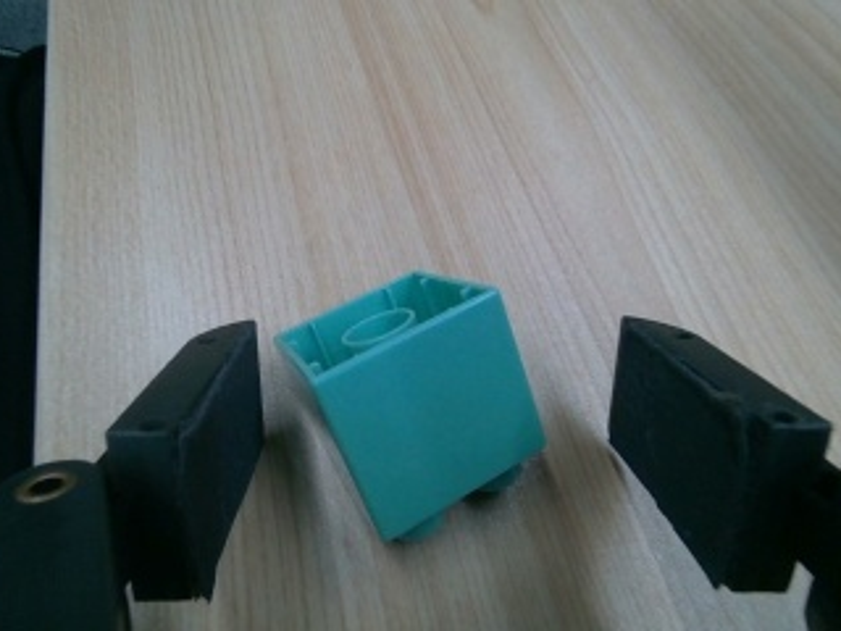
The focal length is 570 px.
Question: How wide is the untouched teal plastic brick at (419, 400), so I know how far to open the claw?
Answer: 3.1 cm.

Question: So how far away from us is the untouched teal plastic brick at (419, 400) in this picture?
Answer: 8.6 cm.

